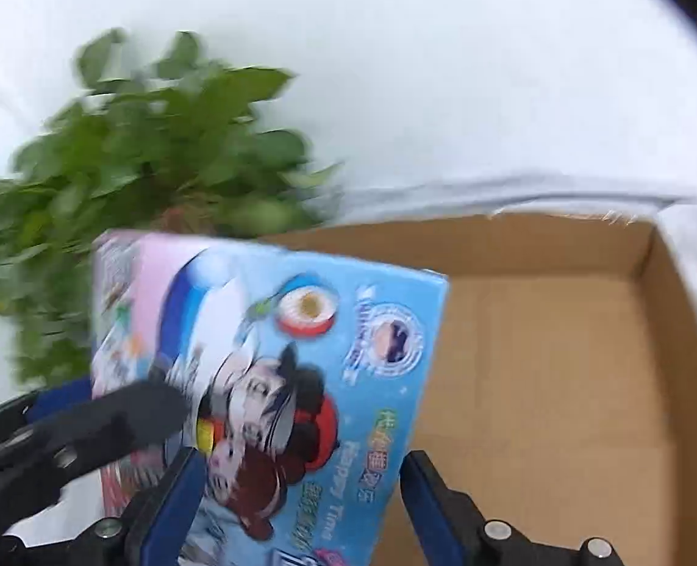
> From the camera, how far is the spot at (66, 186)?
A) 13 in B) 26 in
A) 13 in
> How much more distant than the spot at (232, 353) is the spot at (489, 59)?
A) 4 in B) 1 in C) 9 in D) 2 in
C) 9 in
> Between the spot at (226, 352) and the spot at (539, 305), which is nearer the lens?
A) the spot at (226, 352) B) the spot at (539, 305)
A) the spot at (226, 352)
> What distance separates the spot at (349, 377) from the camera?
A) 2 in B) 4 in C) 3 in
B) 4 in
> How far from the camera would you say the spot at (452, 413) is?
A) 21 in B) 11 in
B) 11 in
